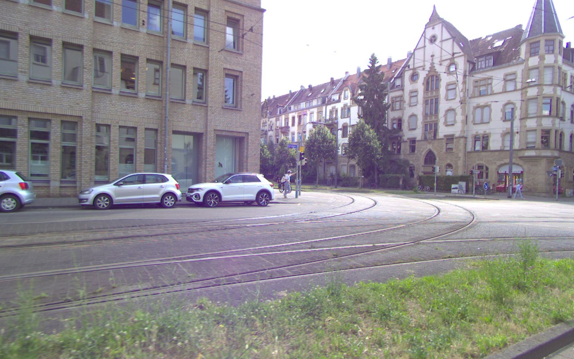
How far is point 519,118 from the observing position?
4171 centimetres

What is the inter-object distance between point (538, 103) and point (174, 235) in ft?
173

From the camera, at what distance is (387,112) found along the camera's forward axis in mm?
57523

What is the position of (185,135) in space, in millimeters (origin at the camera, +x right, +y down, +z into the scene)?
(-6024, -2493, 19841)

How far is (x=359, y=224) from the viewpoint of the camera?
10.2 m

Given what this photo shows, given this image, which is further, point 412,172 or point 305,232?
point 412,172

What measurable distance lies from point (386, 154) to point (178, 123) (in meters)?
40.9

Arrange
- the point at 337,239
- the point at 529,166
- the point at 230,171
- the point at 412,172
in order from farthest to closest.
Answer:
the point at 412,172 → the point at 529,166 → the point at 230,171 → the point at 337,239

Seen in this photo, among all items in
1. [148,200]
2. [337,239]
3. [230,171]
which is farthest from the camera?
[230,171]

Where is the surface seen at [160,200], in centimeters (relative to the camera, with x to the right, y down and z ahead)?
(-523, 82, 1380)

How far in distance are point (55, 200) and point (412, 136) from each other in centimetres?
4907

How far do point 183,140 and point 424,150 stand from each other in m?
41.4

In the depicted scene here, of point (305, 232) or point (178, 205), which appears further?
point (178, 205)

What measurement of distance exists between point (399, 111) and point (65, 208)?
172ft

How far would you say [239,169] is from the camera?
21.0m

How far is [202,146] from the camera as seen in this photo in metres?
19.3

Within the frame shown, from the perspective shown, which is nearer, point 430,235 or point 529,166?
point 430,235

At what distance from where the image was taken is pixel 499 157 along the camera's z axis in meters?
44.2

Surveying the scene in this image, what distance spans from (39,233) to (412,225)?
9.89m

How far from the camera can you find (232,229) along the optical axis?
872cm

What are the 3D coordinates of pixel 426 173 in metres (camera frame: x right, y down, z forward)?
(18.51, -0.74, 45.83)

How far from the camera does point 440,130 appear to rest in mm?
49229

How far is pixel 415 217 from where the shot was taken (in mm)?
12732
